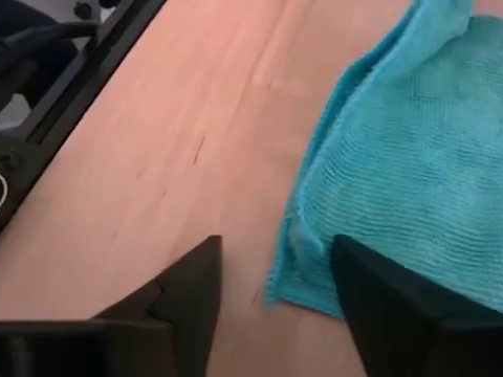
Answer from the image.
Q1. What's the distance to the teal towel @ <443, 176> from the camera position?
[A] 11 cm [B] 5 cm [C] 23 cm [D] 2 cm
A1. [A] 11 cm

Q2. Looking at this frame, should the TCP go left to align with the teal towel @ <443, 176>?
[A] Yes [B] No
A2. [B] No

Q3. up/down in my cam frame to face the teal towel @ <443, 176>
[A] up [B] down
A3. [A] up

